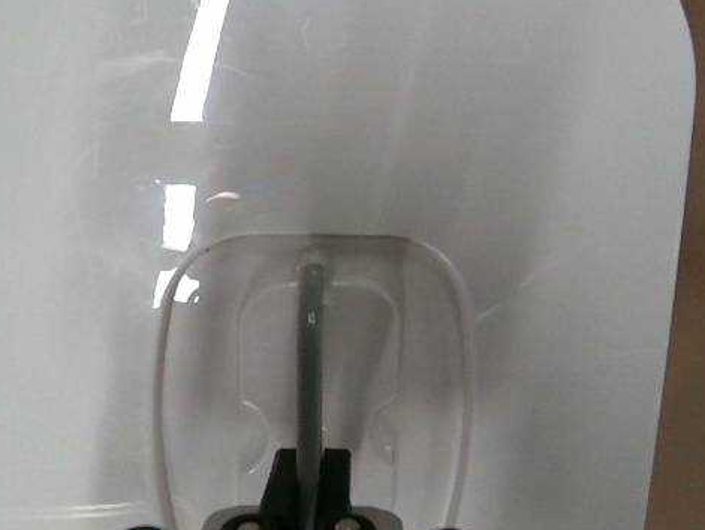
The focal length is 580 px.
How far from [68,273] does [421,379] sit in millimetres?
119

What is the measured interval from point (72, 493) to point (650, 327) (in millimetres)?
204

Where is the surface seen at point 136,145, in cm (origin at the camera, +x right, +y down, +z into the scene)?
(-6.6, -3.6, 17.6)

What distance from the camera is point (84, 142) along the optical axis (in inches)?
6.83

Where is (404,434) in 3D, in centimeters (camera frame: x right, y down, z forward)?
(1.8, 5.8, 19.8)

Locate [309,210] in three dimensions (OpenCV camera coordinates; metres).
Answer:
(-0.014, -0.018, 0.187)

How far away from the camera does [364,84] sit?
7.09 inches

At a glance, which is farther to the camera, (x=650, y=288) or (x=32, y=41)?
(x=650, y=288)

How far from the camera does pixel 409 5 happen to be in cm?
17.8

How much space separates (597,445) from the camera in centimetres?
21.2

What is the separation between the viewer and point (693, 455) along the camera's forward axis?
0.430m

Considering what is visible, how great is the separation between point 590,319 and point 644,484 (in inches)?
2.75

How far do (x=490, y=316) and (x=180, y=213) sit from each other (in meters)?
0.108

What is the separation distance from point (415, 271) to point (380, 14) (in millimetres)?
82

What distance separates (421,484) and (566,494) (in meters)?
0.056

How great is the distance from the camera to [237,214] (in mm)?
184

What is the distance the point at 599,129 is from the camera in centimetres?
19.2

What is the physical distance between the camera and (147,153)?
17.6 cm

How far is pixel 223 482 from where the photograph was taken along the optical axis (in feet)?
0.620
